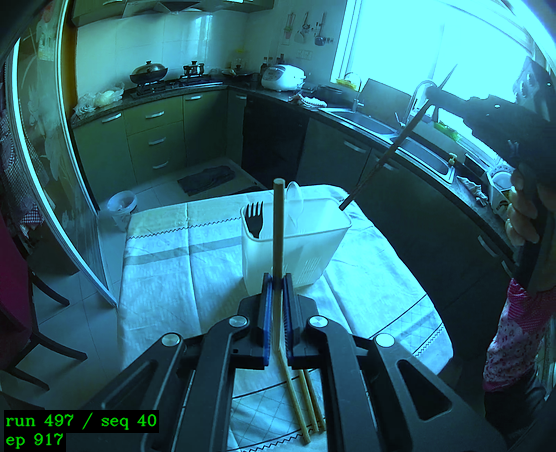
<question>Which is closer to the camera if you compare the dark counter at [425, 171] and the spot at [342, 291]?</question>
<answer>Looks like the spot at [342, 291].</answer>
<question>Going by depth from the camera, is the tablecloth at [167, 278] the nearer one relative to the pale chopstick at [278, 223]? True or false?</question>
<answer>false</answer>
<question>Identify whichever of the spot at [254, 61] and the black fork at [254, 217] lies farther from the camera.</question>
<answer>The spot at [254, 61] is more distant.</answer>
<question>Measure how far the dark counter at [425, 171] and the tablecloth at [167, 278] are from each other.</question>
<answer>About 960 millimetres, straight-line.</answer>
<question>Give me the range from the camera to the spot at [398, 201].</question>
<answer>I'd estimate 870 millimetres.</answer>
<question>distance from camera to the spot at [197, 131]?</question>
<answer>It's 1565 millimetres away.</answer>
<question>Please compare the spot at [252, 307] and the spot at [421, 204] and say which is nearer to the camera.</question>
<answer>The spot at [252, 307] is closer.</answer>
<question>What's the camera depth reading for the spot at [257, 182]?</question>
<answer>Somewhere near 1832 millimetres.</answer>
